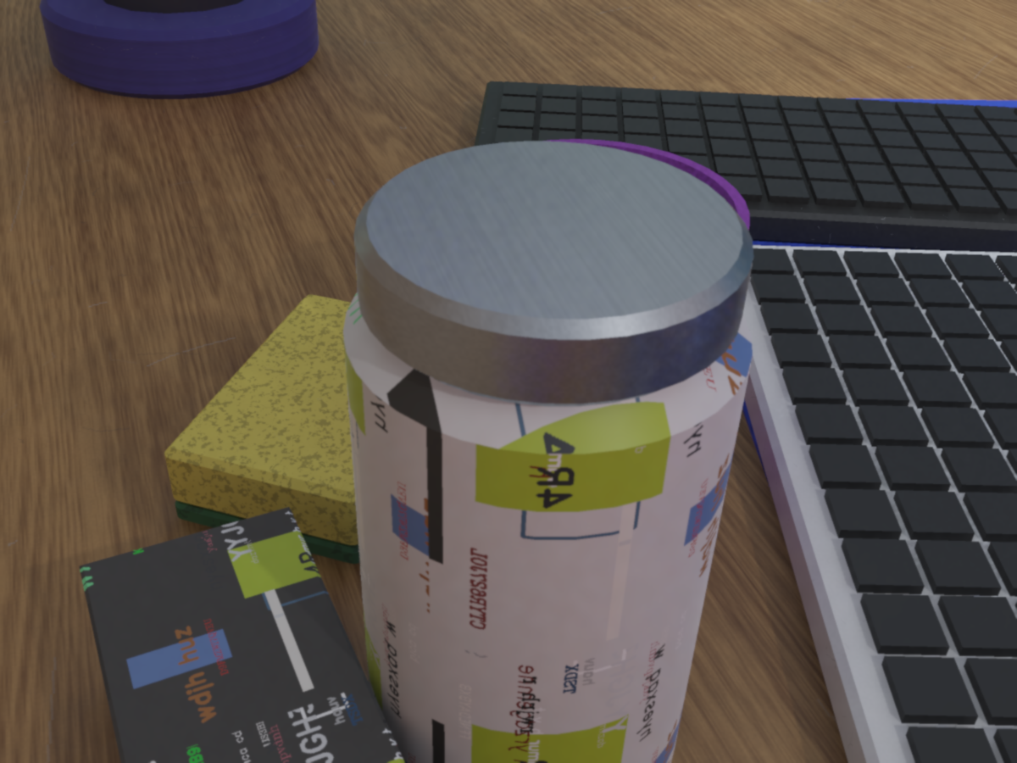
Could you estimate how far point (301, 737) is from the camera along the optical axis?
201mm

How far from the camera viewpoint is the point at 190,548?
0.239 metres

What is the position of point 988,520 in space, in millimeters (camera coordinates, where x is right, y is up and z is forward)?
(126, -36, 284)

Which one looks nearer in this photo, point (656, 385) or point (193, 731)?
point (656, 385)

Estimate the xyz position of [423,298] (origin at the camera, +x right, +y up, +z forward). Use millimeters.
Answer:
(-12, 12, 152)

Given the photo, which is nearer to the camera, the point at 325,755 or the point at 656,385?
the point at 656,385

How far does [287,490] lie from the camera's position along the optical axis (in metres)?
0.279

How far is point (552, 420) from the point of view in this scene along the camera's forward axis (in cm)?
15.5

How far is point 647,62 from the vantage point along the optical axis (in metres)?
0.608

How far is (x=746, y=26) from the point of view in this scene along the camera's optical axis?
66.4 cm

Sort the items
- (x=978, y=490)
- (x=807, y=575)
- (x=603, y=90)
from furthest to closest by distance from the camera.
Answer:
(x=603, y=90) > (x=978, y=490) > (x=807, y=575)

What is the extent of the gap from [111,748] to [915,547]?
0.660 ft

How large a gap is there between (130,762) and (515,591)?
8.2 centimetres

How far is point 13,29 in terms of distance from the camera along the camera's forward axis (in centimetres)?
62.1

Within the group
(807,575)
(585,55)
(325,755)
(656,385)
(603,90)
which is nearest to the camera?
(656,385)

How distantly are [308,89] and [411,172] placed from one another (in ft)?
1.330

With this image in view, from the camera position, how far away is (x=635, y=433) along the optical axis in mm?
157

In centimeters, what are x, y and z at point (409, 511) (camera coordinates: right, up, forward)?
(-1.6, -2.1, 17.2)

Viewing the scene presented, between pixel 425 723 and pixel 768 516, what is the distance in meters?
0.142

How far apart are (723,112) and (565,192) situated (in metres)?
0.352

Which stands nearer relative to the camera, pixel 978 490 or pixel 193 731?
pixel 193 731

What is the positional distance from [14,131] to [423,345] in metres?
0.430

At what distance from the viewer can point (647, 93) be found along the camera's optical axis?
20.50 inches
